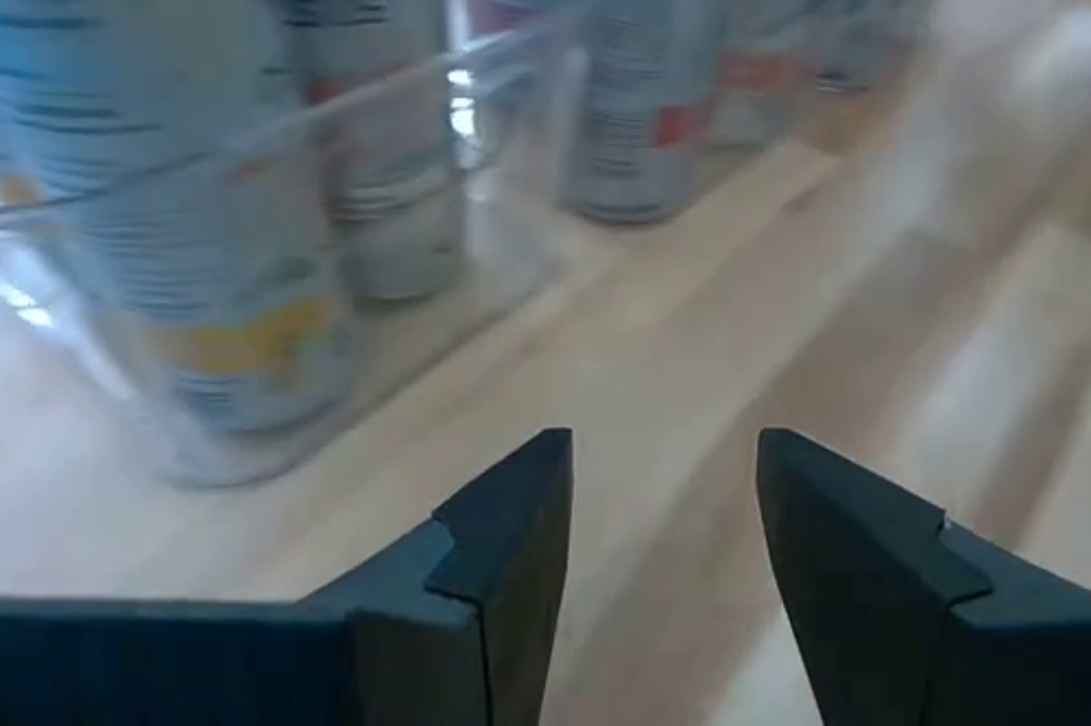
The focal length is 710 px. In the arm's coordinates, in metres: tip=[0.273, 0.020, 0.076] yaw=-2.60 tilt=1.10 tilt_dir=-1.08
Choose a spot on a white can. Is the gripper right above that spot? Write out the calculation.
White can: pixel (769, 31)
Going straight down, the gripper lands at: (617, 665)
Gap right in the picture ≈ 0.057 m
Gap up in the picture ≈ 0.228 m
Picture right, in the arm's axes = (cos(yaw), sin(yaw)) = (cos(-2.60), sin(-2.60)) = (-0.857, -0.516)
Picture up, in the arm's axes = (-sin(yaw), cos(yaw)) = (0.516, -0.857)
Move = gap right × picture right + gap up × picture up = 0.057 × (-0.857, -0.516) + 0.228 × (0.516, -0.857) = (0.069, -0.225) m
Target = tip + move = (0.273, 0.020) + (0.069, -0.225) = (0.342, -0.205) m
Distance to move = √(0.069² + (-0.225)²) = 0.235 m
Lined up (within 0.02 m)? 0.235 ≥ 0.02, so no
